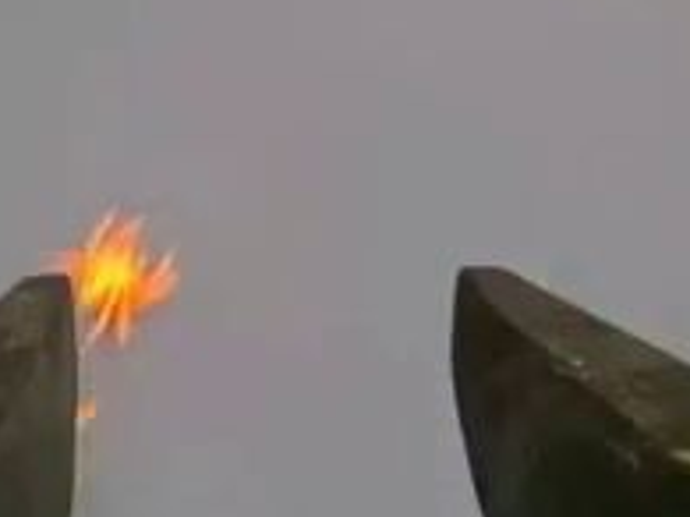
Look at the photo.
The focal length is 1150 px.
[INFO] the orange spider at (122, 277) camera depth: 28.9 centimetres
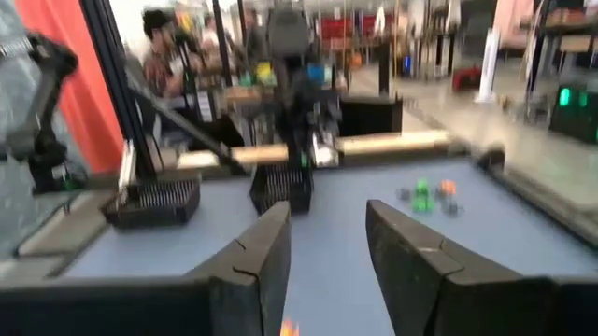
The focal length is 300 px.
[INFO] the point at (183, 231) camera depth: 51.3 centimetres
